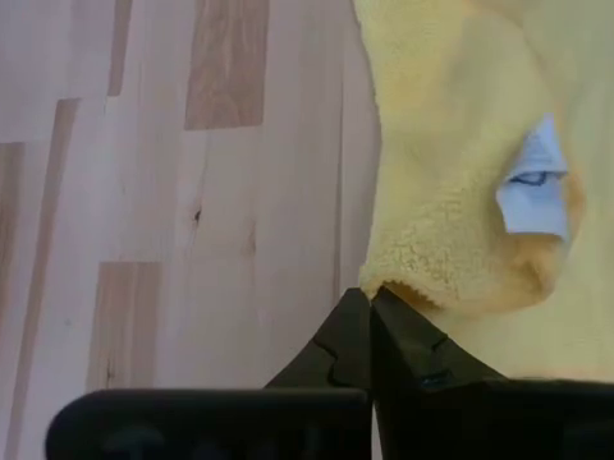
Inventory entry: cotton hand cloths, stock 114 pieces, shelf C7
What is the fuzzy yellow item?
A yellow towel
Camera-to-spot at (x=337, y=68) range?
The depth is 22.1 centimeters.
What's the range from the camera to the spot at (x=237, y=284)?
I'd say 21.0 centimeters.
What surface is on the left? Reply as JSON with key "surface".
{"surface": "light wood planks"}
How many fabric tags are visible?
There is one fabric tag visible.
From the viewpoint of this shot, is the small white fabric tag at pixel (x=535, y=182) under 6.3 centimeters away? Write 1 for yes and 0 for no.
0
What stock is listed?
The listed stock is 114 pieces.
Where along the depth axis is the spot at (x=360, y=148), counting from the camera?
The camera is 21.0 centimeters from the spot at (x=360, y=148).
